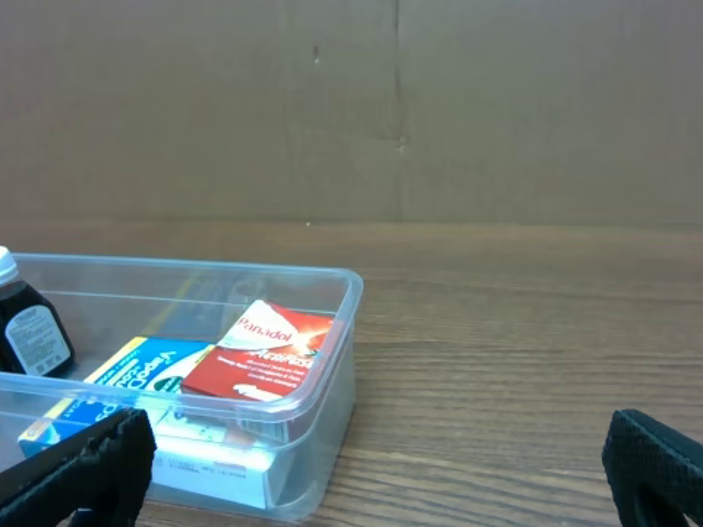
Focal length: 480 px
Guess how far the surface at (362, 472) is from the lens.

297mm.

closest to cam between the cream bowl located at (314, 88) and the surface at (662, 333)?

I'd need a view that shows the cream bowl, and this one doesn't.

